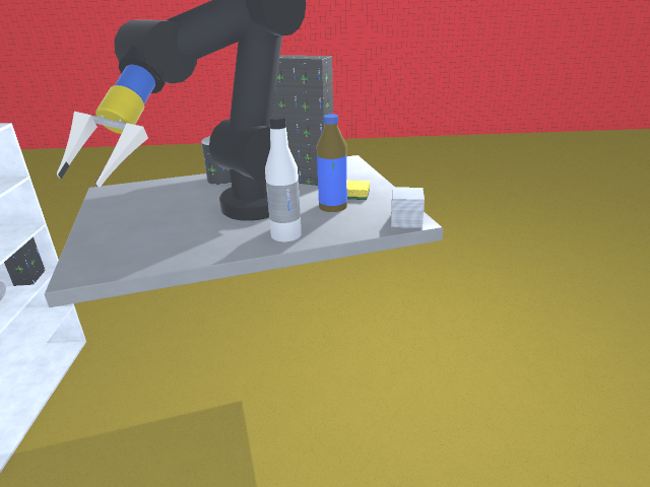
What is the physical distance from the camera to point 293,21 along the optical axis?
90.8cm

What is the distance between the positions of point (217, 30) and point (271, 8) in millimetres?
110

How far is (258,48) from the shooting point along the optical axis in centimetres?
90.3

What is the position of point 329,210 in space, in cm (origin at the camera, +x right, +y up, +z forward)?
(1.0, 7.1, 102.6)

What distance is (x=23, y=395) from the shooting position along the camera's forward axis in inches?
65.51

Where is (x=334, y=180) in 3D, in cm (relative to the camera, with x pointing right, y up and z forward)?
(2.0, 13.3, 99.2)

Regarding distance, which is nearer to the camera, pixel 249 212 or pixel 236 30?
pixel 236 30

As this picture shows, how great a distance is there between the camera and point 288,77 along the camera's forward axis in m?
1.069

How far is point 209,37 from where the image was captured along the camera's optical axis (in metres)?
0.888

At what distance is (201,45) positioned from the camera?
2.930 ft

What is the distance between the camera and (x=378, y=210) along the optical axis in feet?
3.371

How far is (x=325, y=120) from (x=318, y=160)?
8.5cm

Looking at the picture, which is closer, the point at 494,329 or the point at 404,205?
the point at 404,205

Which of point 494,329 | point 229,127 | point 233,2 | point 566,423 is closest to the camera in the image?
point 233,2

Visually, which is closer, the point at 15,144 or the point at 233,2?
the point at 233,2

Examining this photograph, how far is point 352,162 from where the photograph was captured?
131.3 cm

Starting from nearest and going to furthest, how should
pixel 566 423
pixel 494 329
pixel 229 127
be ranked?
pixel 229 127, pixel 566 423, pixel 494 329

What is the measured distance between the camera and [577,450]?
1.410 meters

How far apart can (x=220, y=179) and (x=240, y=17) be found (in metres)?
0.405

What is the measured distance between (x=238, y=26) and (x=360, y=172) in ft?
1.593

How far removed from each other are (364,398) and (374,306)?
20.89 inches

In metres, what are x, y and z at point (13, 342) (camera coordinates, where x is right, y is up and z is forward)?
(-1.081, -0.344, 1.646)

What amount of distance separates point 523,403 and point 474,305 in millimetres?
551
